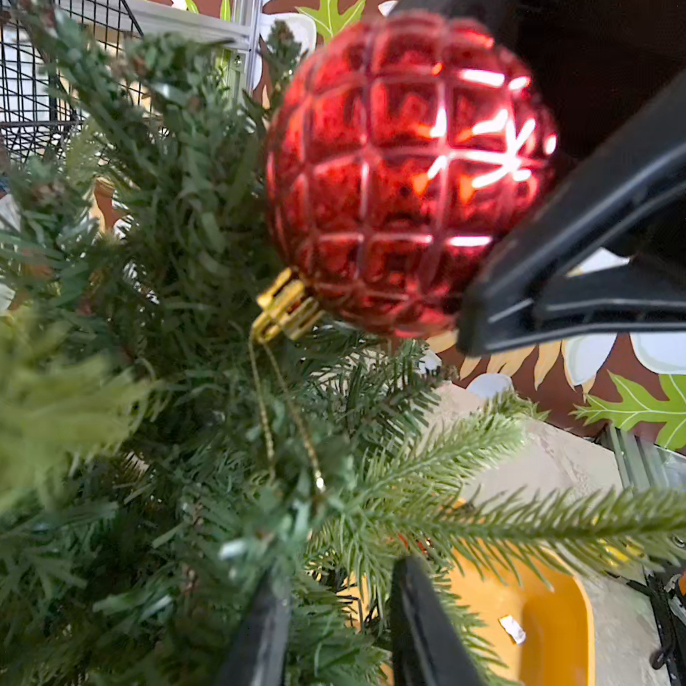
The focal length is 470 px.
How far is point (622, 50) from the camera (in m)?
0.107
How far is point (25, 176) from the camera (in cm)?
11.0
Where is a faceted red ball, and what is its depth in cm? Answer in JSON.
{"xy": [411, 132], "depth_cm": 6.7}
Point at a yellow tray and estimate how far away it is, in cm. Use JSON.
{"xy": [550, 662], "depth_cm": 39.3}
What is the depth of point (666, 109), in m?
0.072
